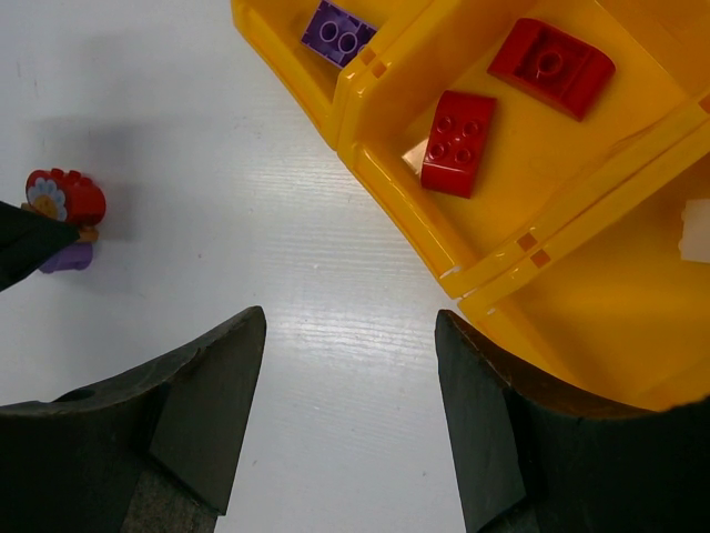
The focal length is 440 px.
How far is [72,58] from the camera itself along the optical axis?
0.39 metres

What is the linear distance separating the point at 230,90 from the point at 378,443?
29.1 centimetres

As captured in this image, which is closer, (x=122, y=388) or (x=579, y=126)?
(x=122, y=388)

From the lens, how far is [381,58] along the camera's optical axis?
0.21 meters

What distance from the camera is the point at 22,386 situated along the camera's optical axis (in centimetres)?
46.5

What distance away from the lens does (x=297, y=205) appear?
0.33 metres

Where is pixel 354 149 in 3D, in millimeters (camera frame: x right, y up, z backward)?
(-6, 67, -256)

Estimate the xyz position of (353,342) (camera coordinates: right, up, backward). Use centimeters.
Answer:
(-0.8, -5.7, -32.0)

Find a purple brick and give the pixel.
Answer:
(338, 31)

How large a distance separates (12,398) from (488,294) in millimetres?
530

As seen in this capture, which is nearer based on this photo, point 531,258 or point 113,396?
point 113,396

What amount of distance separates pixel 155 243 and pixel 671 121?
1.215ft

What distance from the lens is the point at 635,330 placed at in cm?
25.2

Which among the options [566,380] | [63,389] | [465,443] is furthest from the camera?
[63,389]

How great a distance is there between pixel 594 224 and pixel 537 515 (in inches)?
6.01

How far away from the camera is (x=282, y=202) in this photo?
0.33 meters

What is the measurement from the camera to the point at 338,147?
0.881 feet

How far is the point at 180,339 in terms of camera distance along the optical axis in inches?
14.93
